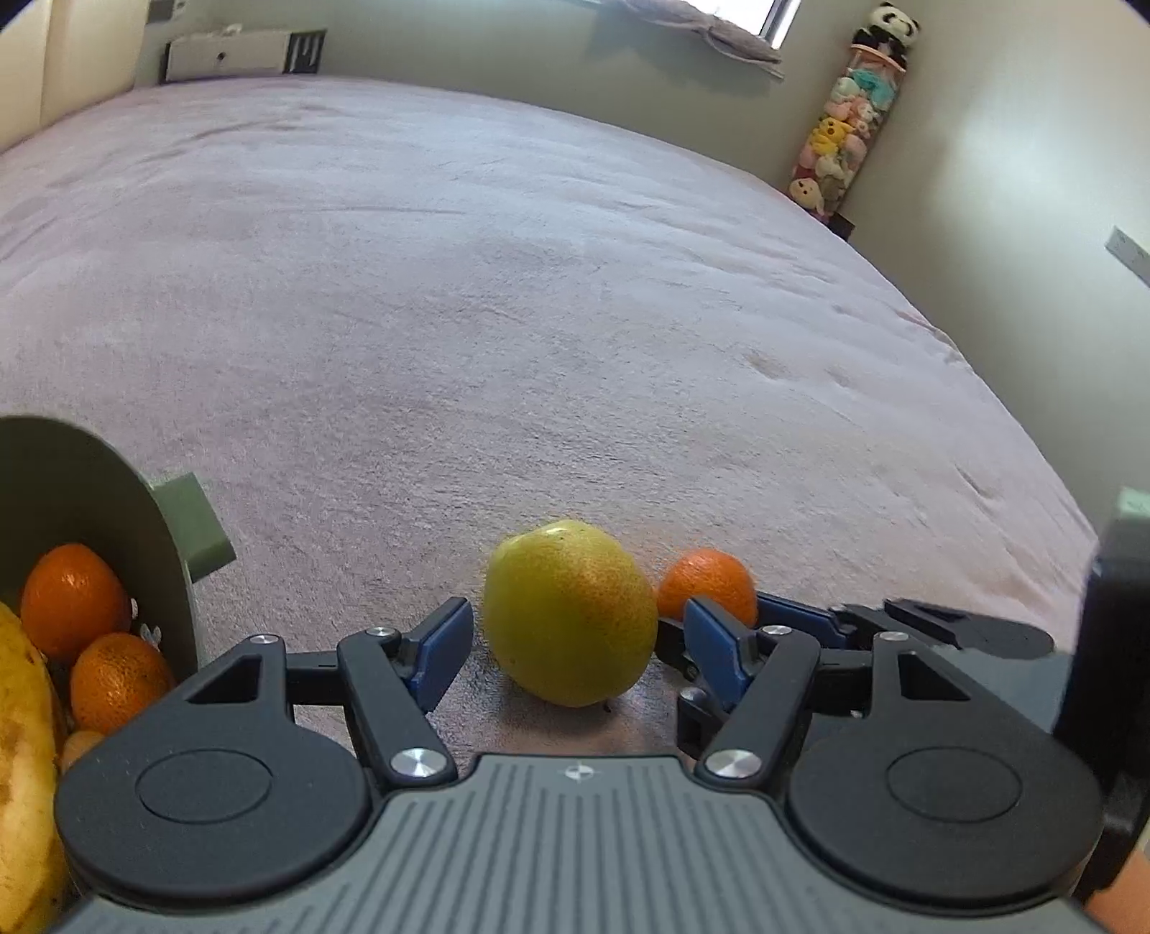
Looking at the picture, what's the actual width of the yellow-green fruit located at column 571, row 614 (cm)?
Roughly 6.0 cm

Which is closer to where the photo was taken from, the yellow-green fruit located at column 571, row 614 or the green container located at column 172, row 575?
The green container

